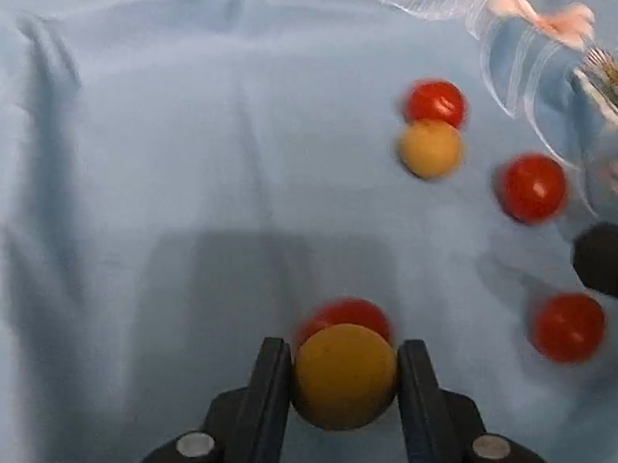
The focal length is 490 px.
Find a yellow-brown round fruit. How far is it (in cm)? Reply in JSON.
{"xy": [345, 381], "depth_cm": 10.5}
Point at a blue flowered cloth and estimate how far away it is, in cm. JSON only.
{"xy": [111, 111], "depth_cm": 19.6}
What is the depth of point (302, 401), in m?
0.11
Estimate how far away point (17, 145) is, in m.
0.14
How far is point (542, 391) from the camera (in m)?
0.16
